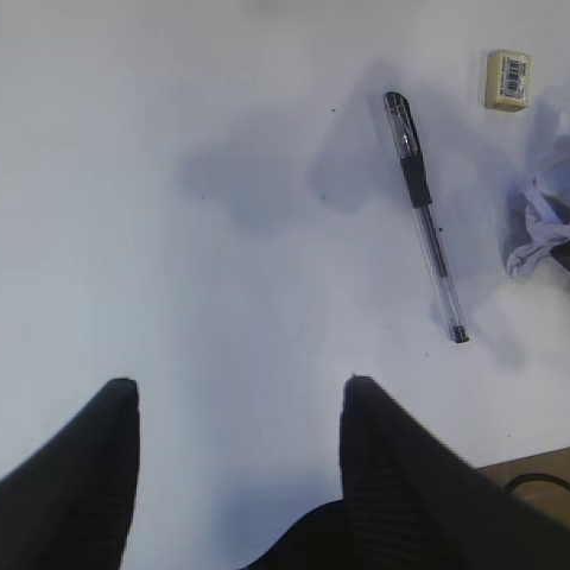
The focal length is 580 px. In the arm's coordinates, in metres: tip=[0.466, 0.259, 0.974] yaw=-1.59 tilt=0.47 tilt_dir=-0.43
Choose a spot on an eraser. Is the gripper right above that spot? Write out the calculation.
Eraser: pixel (510, 80)
Where the gripper would land: (162, 345)
Offset right in the image ≈ 0.201 m
Offset up in the image ≈ 0.157 m
Image right, in the arm's axes = (cos(yaw), sin(yaw)) = (cos(-1.59), sin(-1.59)) = (-0.019, -1.000)
Image up, in the arm's axes = (-sin(yaw), cos(yaw)) = (1.000, -0.019)
Move = offset right * image right + offset up * image up = 0.201 * (-0.019, -1.000) + 0.157 * (1.000, -0.019) = (0.153, -0.204) m
New position = tip + move = (0.466, 0.259) + (0.153, -0.204) = (0.619, 0.055) m
Length of the move = sqrt(0.153^2 + (-0.204)^2) = 0.255 m
Lined up (within 0.02 m)? 0.255 >= 0.02, so no
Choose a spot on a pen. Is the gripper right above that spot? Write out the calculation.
Pen: pixel (423, 214)
Where the gripper would land: (162, 345)
Offset right in the image ≈ 0.152 m
Offset up in the image ≈ 0.077 m
Image right, in the arm's axes = (cos(yaw), sin(yaw)) = (cos(-1.59), sin(-1.59)) = (-0.019, -1.000)
Image up, in the arm's axes = (-sin(yaw), cos(yaw)) = (1.000, -0.019)
Move = offset right * image right + offset up * image up = 0.152 * (-0.019, -1.000) + 0.077 * (1.000, -0.019) = (0.074, -0.153) m
New position = tip + move = (0.466, 0.259) + (0.074, -0.153) = (0.540, 0.106) m
Length of the move = sqrt(0.074^2 + (-0.153)^2) = 0.170 m
Lined up (within 0.02 m)? 0.170 >= 0.02, so no
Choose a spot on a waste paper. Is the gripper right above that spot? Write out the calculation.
Waste paper: pixel (563, 202)
Where the gripper would land: (162, 345)
Offset right in the image ≈ 0.225 m
Offset up in the image ≈ 0.083 m
Image right, in the arm's axes = (cos(yaw), sin(yaw)) = (cos(-1.59), sin(-1.59)) = (-0.019, -1.000)
Image up, in the arm's axes = (-sin(yaw), cos(yaw)) = (1.000, -0.019)
Move = offset right * image right + offset up * image up = 0.225 * (-0.019, -1.000) + 0.083 * (1.000, -0.019) = (0.079, -0.227) m
New position = tip + move = (0.466, 0.259) + (0.079, -0.227) = (0.545, 0.032) m
Length of the move = sqrt(0.079^2 + (-0.227)^2) = 0.240 m
Lined up (within 0.02 m)? 0.240 >= 0.02, so no
